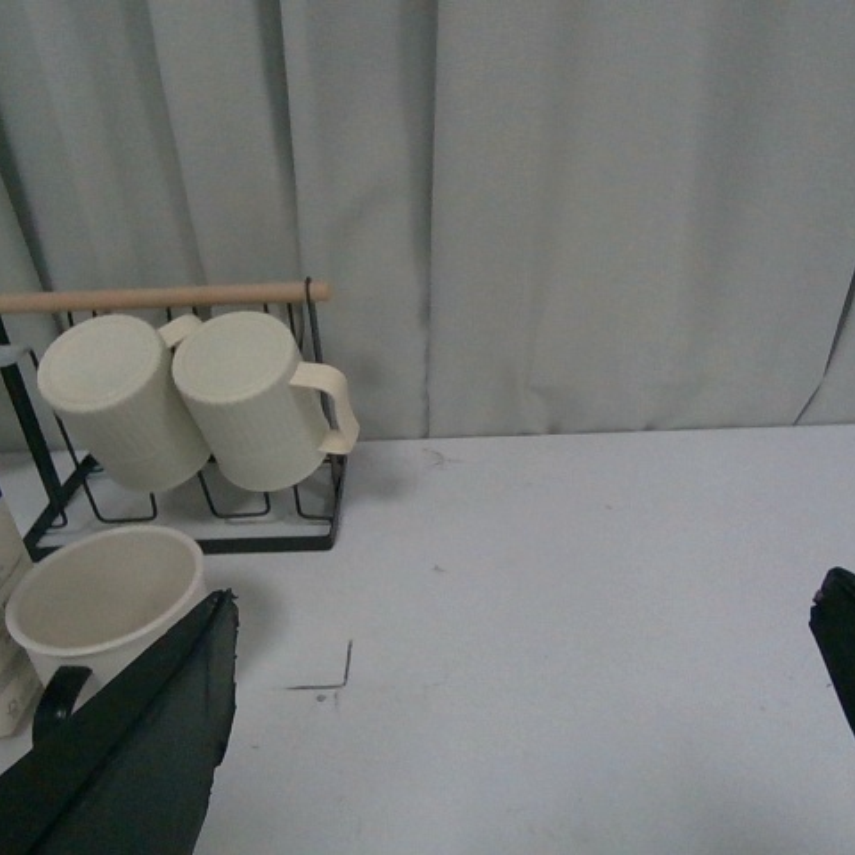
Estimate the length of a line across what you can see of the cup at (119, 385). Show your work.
Physical size: about 11.2 cm
Edge pixels: (112, 316), (131, 486)
Size in the image = sqrt((131 - 112)^2 + (486 - 316)^2) = 171 px
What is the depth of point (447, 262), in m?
0.53
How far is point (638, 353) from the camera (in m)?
0.59
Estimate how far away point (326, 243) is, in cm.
51.5
